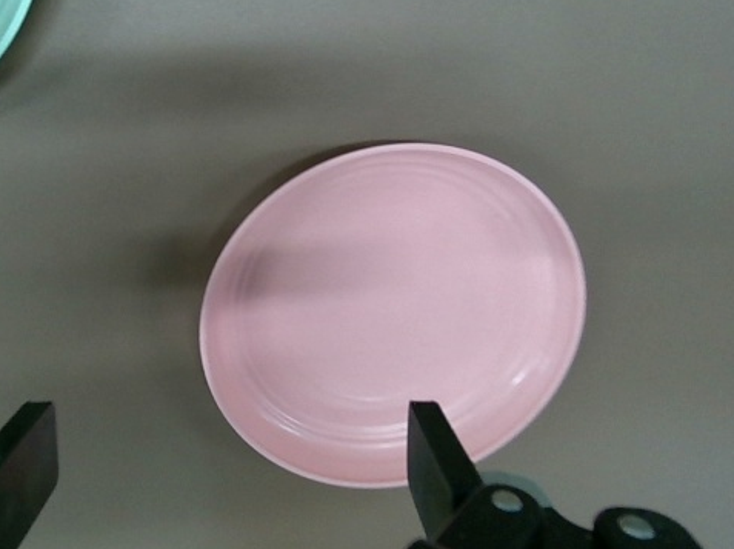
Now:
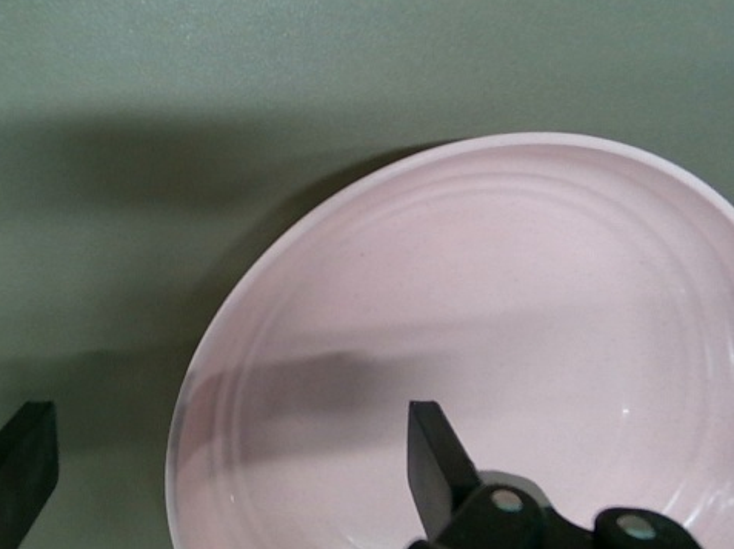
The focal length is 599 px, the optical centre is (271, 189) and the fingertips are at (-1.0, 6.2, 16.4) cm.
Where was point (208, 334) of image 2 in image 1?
[238, 231]
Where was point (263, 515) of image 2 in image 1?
[253, 346]
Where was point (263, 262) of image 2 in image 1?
[277, 194]
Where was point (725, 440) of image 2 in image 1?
[546, 328]
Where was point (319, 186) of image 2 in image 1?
[305, 160]
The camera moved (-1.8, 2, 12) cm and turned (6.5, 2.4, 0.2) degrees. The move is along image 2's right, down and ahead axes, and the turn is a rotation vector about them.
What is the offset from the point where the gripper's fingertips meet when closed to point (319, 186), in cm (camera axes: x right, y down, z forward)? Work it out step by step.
Same point in image 1: (305, 160)
Lens distortion: small
Without the rotation = (305, 160) rotated by (-6.5, -2.4, -0.2) degrees = (280, 228)
Shift in y = 228 - 186 = 42 px
Pixels from centre = 228 - 189 = 39 px
Depth = (focal length * move down - pixels from centre * move ahead) / shift = (599 * 2 - 39 * 12) / 42 = (1198 - 468) / 42 = 730 / 42 = 17.4 cm
Right of the camera = (x - centre x) * depth / focal length = (319 - 271) * 17.4 / 599 = 1.4 cm
Down from the camera = (y - centre y) * depth / focal length = (186 - 189) * 17.4 / 599 = -0.1 cm
From the fingertips = (right, down, depth) - fingertips = (1.4, -0.1, 17.4) - (-1.0, 6.2, 16.4) = (2.4, -6.3, 1.0) cm
Between the fingers? no
